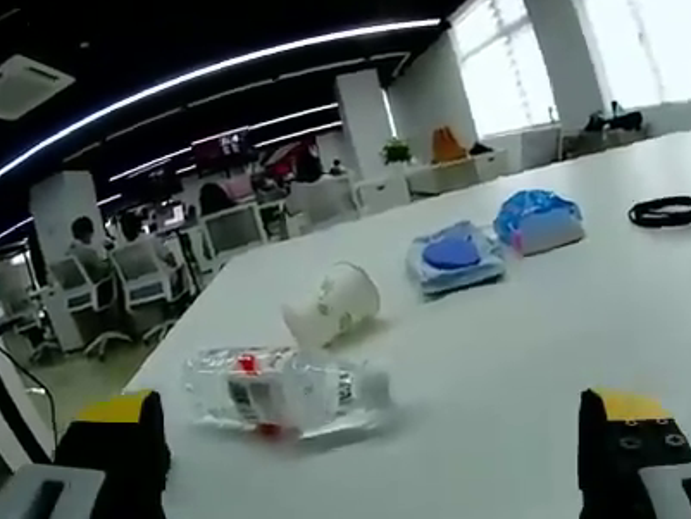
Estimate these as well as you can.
Work out how far the spot at (221, 468) is from the camera's viewpoint. No need to be exact. Write numbers in words.
Answer: twenty-three centimetres
The spot at (629, 4) is how far from the camera? No need to be exact. Write numbers in words.
Answer: one hundred sixty-five centimetres
How far are the spot at (629, 4) and the spot at (552, 473) from each other? No need to be exact. Write numbers in words.
Answer: three hundred thirty-three centimetres
how far away is the spot at (181, 254) from the camera in this shot
No need to be exact. Write numbers in words.
Answer: three hundred eighty-one centimetres
What distance is there between the spot at (588, 40) and the spot at (181, 254)? No need to be exact. Write numbers in words.
Answer: four hundred sixty-nine centimetres
